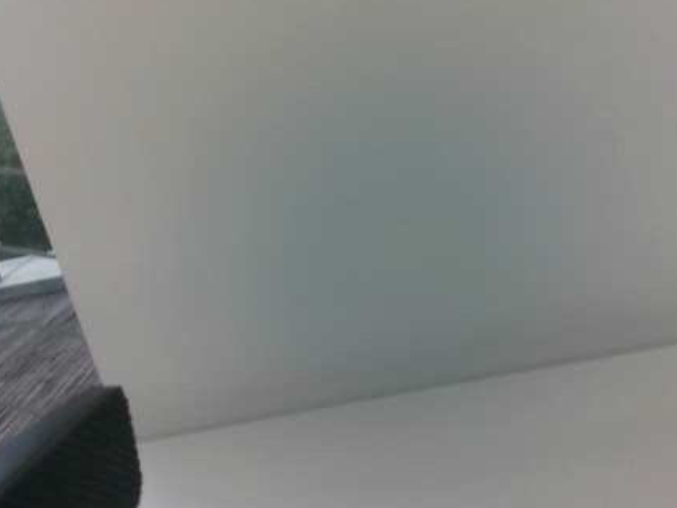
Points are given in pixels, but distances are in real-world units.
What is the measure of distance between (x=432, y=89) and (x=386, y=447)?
274 mm

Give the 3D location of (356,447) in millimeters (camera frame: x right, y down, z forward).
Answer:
(14, 145, 539)

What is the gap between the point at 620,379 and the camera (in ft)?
1.780

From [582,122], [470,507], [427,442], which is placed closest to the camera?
[470,507]

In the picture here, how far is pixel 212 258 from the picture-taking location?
0.601 m

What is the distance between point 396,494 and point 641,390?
203 millimetres

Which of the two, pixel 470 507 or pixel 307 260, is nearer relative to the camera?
pixel 470 507

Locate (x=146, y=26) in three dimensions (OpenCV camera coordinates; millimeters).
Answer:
(-138, -165, 532)

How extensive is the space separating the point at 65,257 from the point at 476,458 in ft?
1.186

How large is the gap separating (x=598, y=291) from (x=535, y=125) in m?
0.161

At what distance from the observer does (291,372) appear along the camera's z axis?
2.100ft

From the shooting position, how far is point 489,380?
586 millimetres

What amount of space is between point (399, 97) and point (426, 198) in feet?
0.282

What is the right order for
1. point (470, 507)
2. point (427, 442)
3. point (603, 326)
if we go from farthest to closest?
point (603, 326)
point (427, 442)
point (470, 507)

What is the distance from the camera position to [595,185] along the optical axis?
22.92 inches

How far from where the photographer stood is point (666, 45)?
54.3 cm

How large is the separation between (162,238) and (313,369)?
0.173 meters

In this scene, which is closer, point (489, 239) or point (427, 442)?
point (427, 442)

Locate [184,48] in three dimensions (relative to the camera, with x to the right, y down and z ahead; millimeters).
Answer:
(-113, -151, 538)

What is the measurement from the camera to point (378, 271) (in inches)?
23.91

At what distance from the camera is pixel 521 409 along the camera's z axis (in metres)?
0.537

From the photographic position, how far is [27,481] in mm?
91
